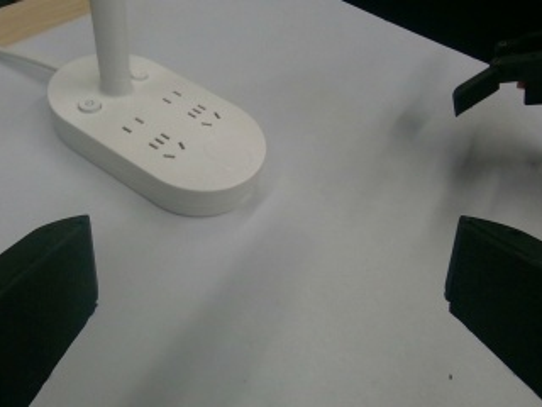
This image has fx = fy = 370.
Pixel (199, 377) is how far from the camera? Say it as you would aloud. Twenty centimetres
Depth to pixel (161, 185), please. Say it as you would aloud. Twenty-four centimetres
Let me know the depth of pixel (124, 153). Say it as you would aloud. Twenty-four centimetres
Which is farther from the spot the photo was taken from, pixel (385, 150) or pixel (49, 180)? Pixel (385, 150)
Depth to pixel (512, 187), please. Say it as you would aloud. Thirty-six centimetres
